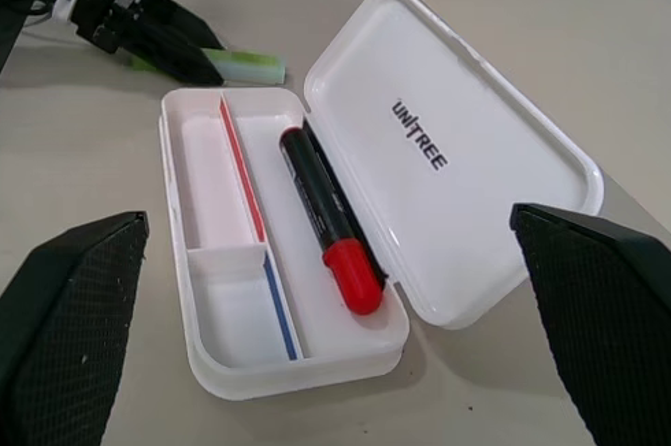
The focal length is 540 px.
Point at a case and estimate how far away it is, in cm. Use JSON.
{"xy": [432, 142], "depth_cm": 24.7}
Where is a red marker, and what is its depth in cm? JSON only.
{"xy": [344, 256], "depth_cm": 23.5}
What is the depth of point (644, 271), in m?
0.07
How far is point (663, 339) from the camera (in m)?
0.06
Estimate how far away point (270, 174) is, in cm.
30.1
